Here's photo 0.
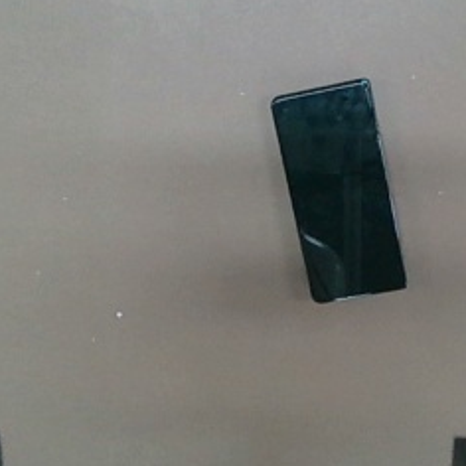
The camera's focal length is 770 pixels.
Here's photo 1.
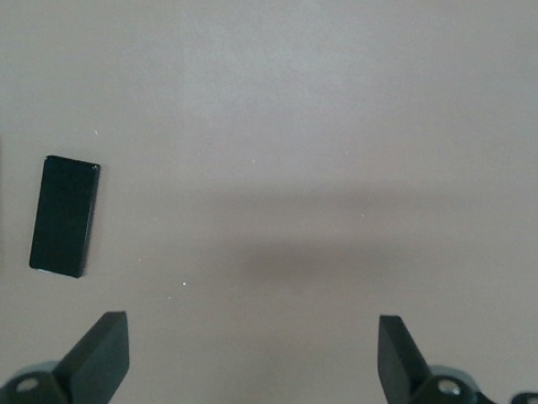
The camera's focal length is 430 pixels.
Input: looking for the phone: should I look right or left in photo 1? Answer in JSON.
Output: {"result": "left"}
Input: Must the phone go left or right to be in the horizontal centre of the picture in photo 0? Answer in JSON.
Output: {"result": "left"}
